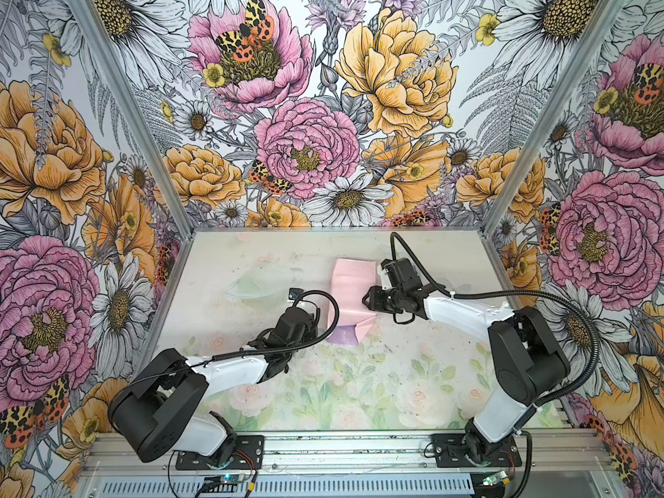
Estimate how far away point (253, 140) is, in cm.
100.5
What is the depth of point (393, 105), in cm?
93.1
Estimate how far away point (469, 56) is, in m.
0.830
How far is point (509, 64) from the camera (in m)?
0.849
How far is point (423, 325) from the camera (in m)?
0.980
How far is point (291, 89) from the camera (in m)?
0.894
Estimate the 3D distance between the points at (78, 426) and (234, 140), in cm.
85.6
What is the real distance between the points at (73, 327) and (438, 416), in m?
0.902
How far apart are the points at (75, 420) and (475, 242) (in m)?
1.329
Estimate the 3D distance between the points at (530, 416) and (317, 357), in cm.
52.8
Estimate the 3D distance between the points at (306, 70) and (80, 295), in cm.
79.8
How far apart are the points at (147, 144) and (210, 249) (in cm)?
40.4
